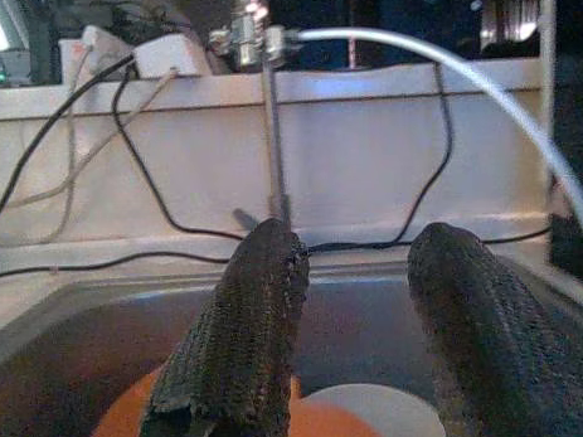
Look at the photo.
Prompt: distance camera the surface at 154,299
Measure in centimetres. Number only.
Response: 58.0

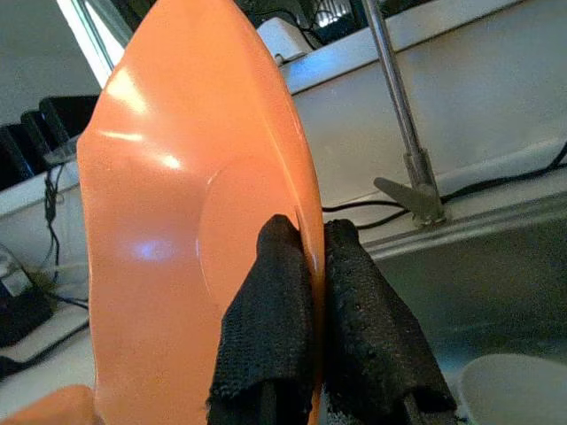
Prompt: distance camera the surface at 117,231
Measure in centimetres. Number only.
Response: 21.3

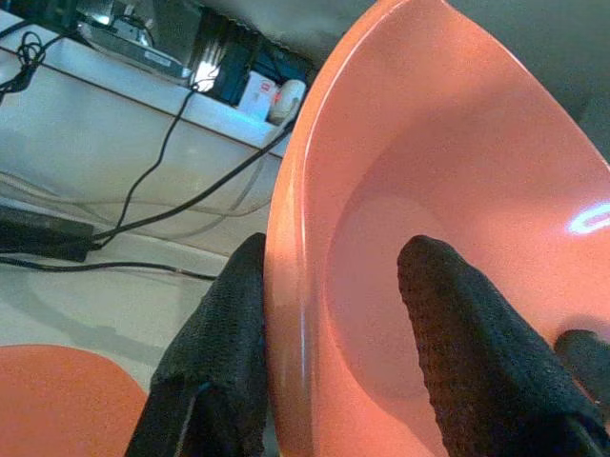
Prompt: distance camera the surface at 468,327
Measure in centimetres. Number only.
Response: 6.8

